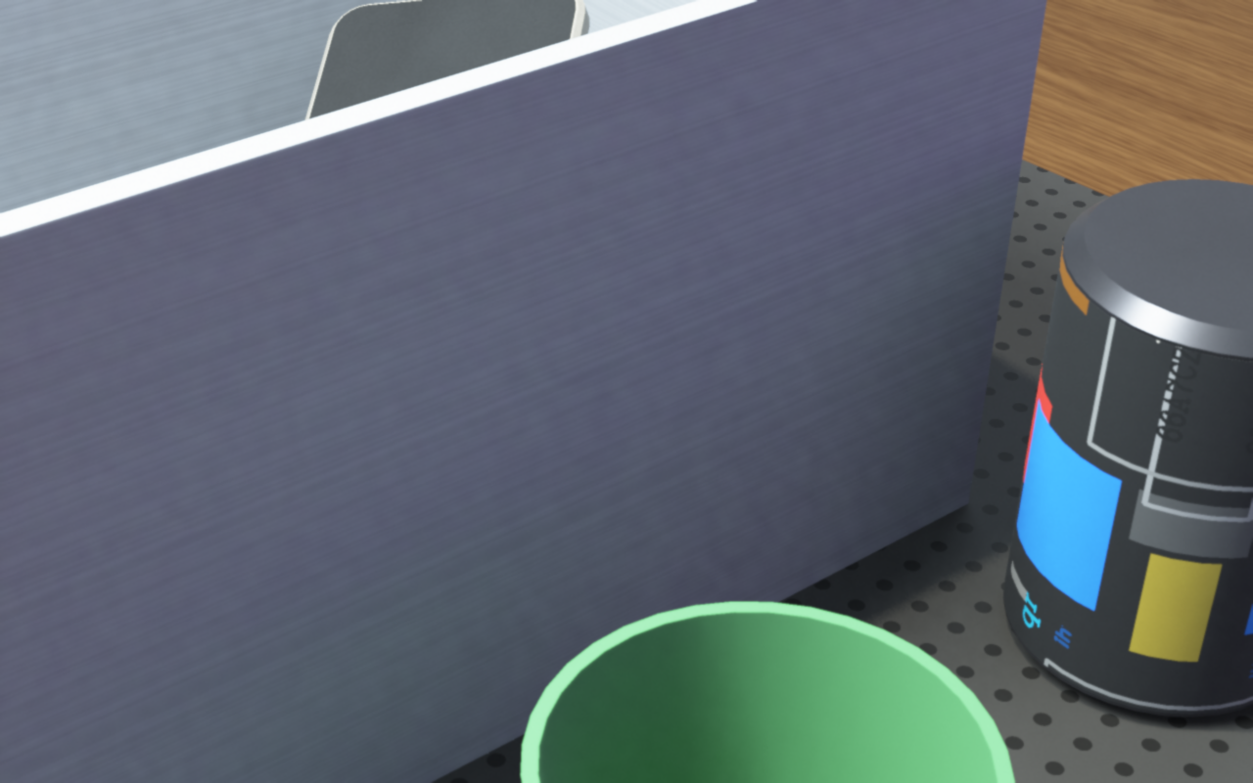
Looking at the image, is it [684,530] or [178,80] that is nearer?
[684,530]

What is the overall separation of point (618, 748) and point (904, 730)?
55 mm

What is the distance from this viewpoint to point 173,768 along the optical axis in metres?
0.409

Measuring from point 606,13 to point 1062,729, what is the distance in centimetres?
25.0

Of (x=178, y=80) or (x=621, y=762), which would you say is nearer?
(x=621, y=762)

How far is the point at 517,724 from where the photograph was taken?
0.473 metres

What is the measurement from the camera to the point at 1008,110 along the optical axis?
481 mm

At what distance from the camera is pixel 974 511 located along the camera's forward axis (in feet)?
1.808

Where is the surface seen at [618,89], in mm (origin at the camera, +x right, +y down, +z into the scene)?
(-2, -59, 397)

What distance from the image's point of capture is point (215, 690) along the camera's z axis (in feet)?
1.331

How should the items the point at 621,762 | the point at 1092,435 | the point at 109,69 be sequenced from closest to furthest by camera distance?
the point at 621,762
the point at 1092,435
the point at 109,69

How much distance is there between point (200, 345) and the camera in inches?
14.26

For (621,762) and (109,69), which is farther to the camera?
(109,69)

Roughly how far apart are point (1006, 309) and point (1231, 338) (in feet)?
0.694

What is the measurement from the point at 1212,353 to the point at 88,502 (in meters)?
0.229

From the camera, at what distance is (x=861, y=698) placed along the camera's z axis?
395 millimetres

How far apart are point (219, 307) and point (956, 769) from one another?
0.159 m

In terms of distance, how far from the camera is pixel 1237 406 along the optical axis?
1.413 feet

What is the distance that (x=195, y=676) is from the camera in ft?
1.313

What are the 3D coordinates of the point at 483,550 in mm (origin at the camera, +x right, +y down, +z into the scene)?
(-31, 34, 437)

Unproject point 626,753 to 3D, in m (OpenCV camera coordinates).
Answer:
(0.000, 0.070, 0.396)

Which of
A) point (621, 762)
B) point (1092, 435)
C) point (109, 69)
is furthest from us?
point (109, 69)

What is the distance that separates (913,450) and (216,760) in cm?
20.1
